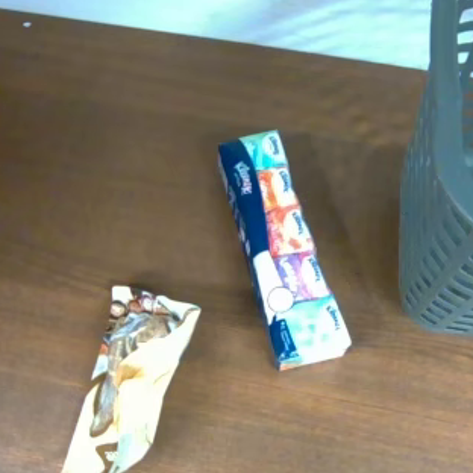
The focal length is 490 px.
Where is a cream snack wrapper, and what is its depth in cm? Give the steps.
Pixel: (152, 322)
Opposite edges: (88, 394), (158, 418)
Span in pixels = √((158 - 88)² + (418 - 394)²) = 74 px
True span ≈ 7.5 cm
Depth = focal length · true span / span in pixels = 490 · 7.5 / 74 = 49.7 cm
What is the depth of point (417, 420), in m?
0.496
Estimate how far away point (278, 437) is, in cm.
48.9
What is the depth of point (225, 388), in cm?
50.8
